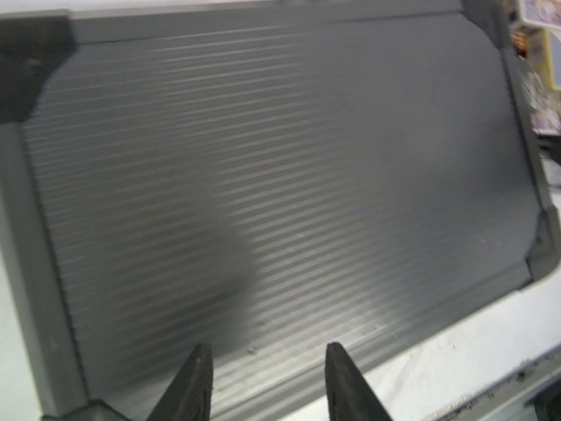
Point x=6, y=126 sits 3.8 inches from the camera.
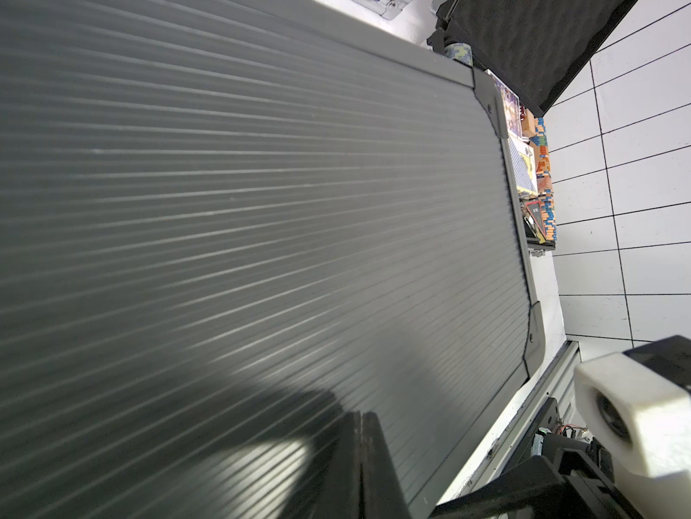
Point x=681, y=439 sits 3.7 inches from the camera.
